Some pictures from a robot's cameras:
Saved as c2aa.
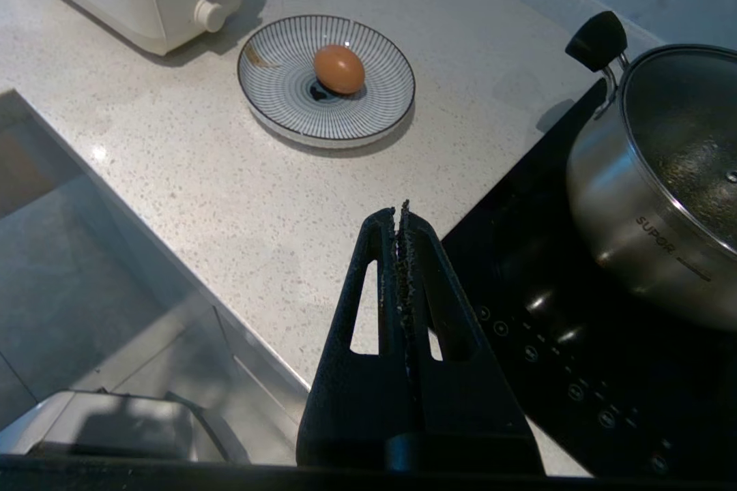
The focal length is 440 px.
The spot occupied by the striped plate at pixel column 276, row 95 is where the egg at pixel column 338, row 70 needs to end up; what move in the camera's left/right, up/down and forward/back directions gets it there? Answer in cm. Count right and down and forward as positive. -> [-6.4, 2.2, 1.2]
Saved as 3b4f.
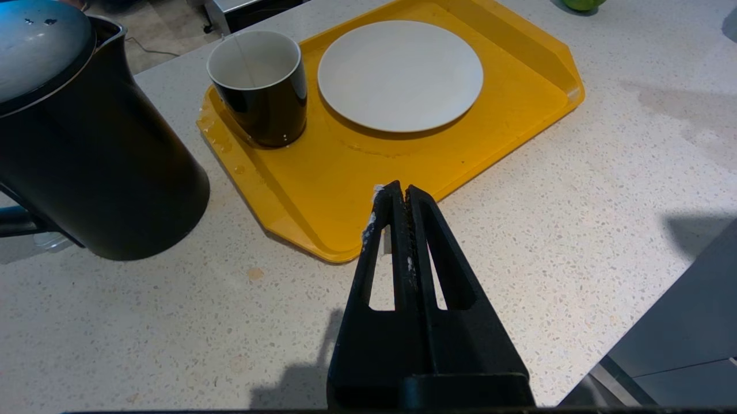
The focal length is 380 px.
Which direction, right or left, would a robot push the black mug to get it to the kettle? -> left
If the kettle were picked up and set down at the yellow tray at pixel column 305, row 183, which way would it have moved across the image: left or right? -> right
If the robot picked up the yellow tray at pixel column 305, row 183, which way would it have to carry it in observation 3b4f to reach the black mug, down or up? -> up
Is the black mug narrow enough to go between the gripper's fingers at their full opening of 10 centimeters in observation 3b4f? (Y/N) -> Y.
